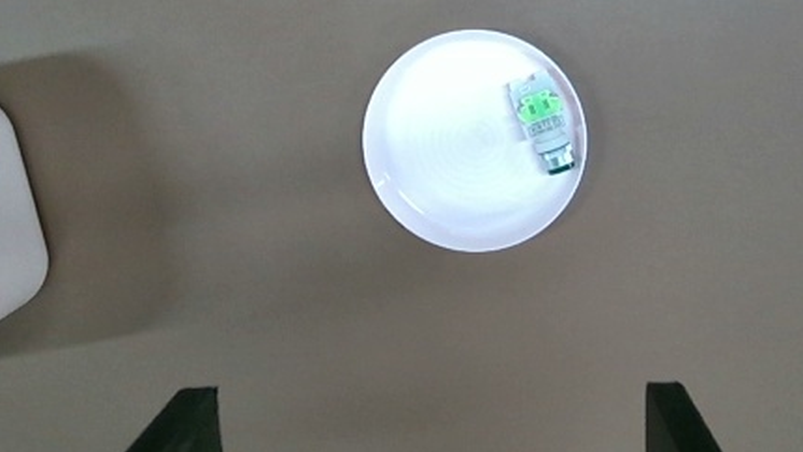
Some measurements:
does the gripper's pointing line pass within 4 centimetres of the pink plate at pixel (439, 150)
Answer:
Yes.
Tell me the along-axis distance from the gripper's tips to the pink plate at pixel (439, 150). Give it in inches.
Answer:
17.6 inches.
